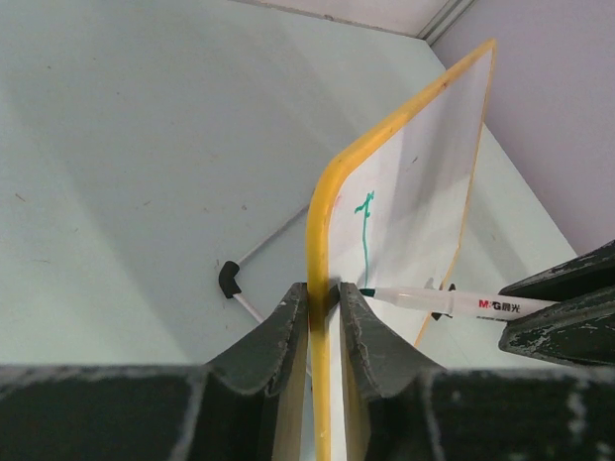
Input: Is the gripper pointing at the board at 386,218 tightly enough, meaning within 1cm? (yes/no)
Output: no
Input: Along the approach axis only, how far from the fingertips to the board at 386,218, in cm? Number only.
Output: 4.3
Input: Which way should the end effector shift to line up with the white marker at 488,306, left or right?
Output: right
